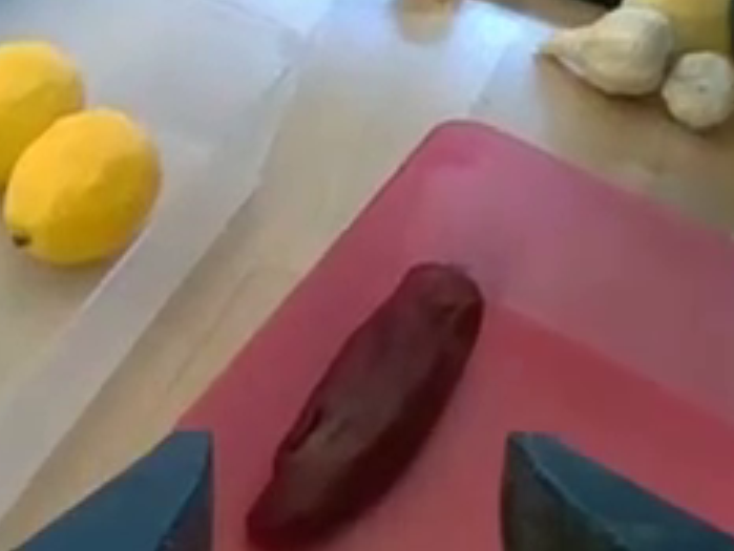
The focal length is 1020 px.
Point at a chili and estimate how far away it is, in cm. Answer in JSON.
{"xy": [370, 395], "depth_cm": 32.5}
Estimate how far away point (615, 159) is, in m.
0.495
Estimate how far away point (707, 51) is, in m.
0.527
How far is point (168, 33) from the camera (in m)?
0.435
